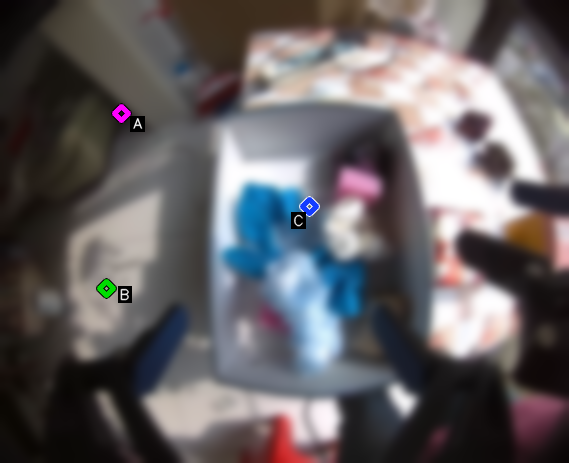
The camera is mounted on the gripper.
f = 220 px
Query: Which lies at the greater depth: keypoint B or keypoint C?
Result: keypoint B
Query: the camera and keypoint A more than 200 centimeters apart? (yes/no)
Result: no
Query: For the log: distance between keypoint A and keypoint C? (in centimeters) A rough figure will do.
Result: 160 centimeters
